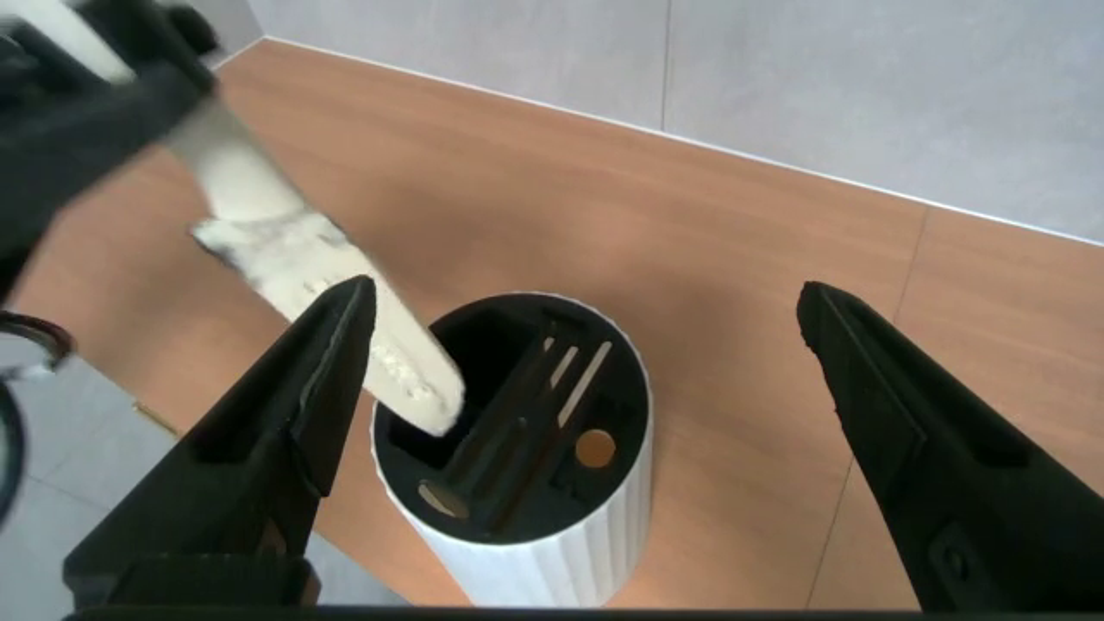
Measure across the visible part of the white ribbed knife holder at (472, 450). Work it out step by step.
True size ≈ 13.7 cm
Edges: (373, 450), (651, 450)
Size in pixels = 651 − 373 = 278 px
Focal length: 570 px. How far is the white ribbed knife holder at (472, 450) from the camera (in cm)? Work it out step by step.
Depth = focal length × true size / size in pixels = 570 × 13.7 / 278 = 28.1 cm
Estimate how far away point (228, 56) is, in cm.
101.4
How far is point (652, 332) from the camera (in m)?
0.563
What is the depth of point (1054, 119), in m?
0.511
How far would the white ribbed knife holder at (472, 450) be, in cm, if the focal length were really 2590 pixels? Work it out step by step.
Depth = focal length × true size / size in pixels = 2590 × 13.7 / 278 = 127.6 cm
